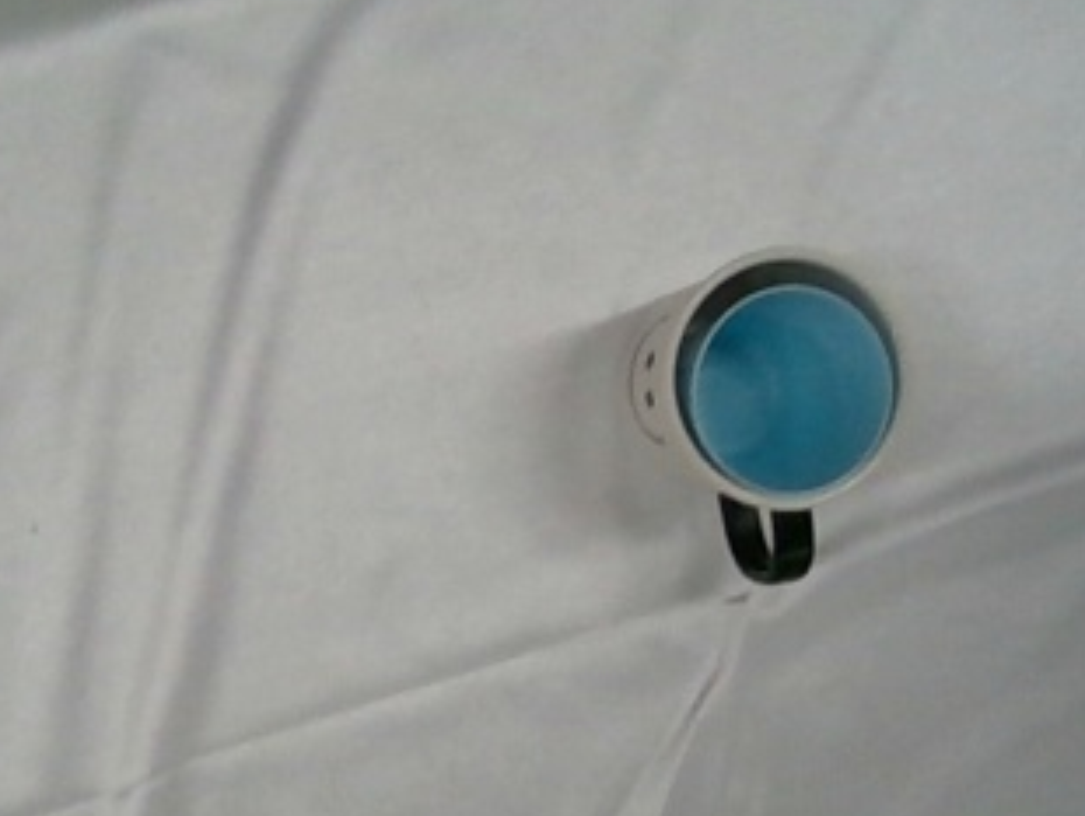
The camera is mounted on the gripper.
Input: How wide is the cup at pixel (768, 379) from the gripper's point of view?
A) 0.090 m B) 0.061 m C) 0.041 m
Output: A
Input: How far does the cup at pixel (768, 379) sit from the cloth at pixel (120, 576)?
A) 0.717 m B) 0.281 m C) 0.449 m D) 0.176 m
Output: B
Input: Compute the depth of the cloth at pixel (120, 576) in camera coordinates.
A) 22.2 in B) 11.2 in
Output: A
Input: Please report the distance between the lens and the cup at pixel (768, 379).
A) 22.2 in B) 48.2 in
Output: A
